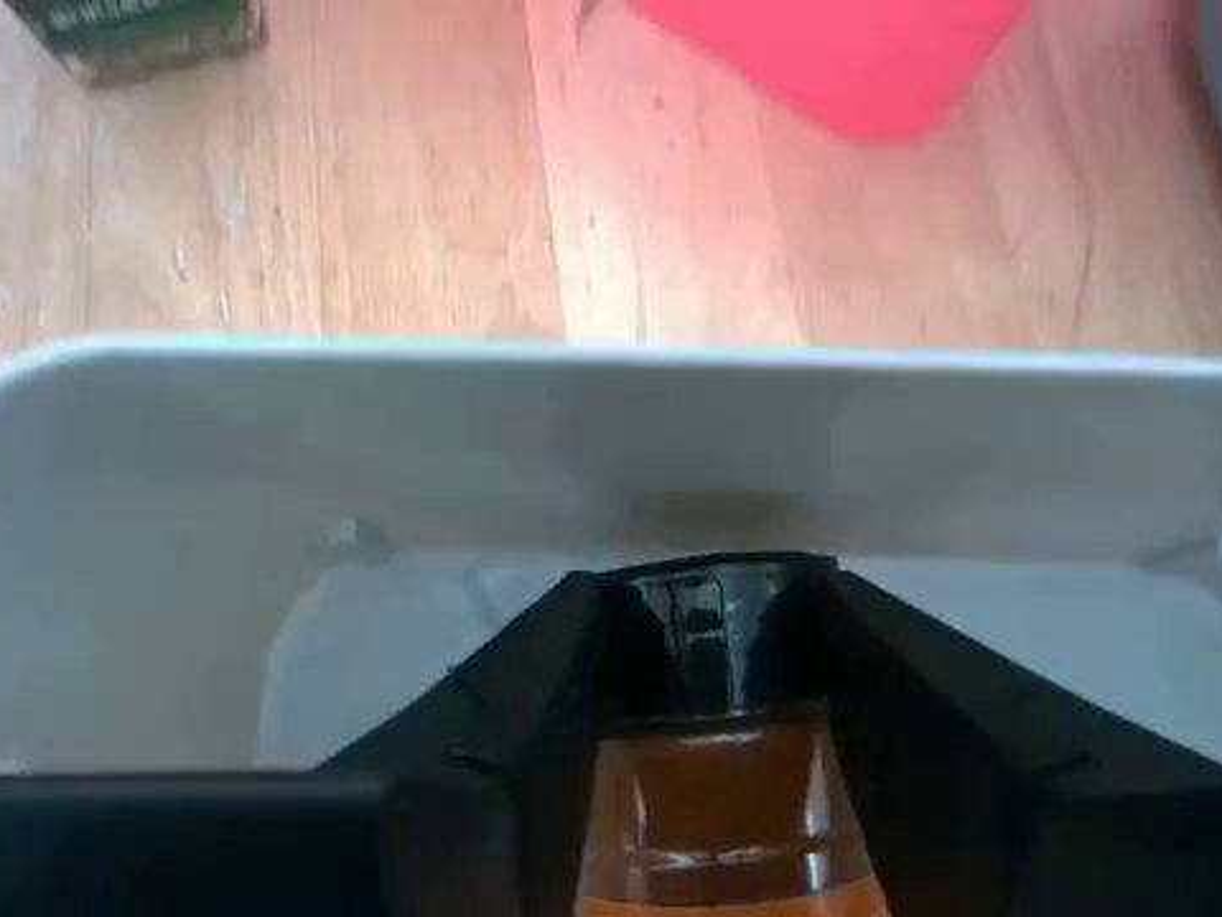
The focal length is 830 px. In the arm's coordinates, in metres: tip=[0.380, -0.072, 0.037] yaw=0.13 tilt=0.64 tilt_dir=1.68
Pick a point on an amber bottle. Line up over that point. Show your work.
Amber bottle: pixel (698, 803)
Where the gripper would land: (708, 599)
Error right in the image ≈ -0.003 m
Error up in the image ≈ -0.023 m
Image right, in the arm's axes = (cos(yaw), sin(yaw)) = (cos(0.13), sin(0.13)) = (0.992, 0.130)
Image up, in the arm's axes = (-sin(yaw), cos(yaw)) = (-0.130, 0.992)
Move = error right · image right + error up · image up = -0.003 · (0.992, 0.130) + (-0.023) · (-0.130, 0.992) = (0.000, -0.023) m
Goal = tip + move = (0.380, -0.072) + (0.000, -0.023) = (0.380, -0.095) m
Length of the move = √(0.000² + (-0.023)²) = 0.023 m
Already lined up (within 0.02 m)? 0.023 ≥ 0.02, so no
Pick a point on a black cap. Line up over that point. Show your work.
Black cap: pixel (696, 625)
Where the gripper would land: (708, 599)
Error right in the image ≈ -0.003 m
Error up in the image ≈ -0.005 m
Image right, in the arm's axes = (cos(yaw), sin(yaw)) = (cos(0.13), sin(0.13)) = (0.992, 0.130)
Image up, in the arm's axes = (-sin(yaw), cos(yaw)) = (-0.130, 0.992)
Move = error right · image right + error up · image up = -0.003 · (0.992, 0.130) + (-0.005) · (-0.130, 0.992) = (-0.002, -0.005) m
Goal = tip + move = (0.380, -0.072) + (-0.002, -0.005) = (0.378, -0.077) m
Length of the move = √((-0.002)² + (-0.005)²) = 0.005 m
Already lined up (within 0.02 m)? 0.005 < 0.02, so yes
